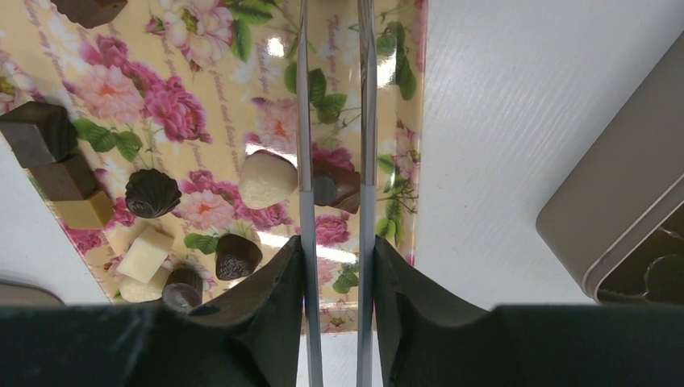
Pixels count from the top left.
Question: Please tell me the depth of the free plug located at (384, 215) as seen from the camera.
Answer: I can't tell, because I don't see any free plug.

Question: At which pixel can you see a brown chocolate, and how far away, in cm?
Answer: (339, 187), 19 centimeters

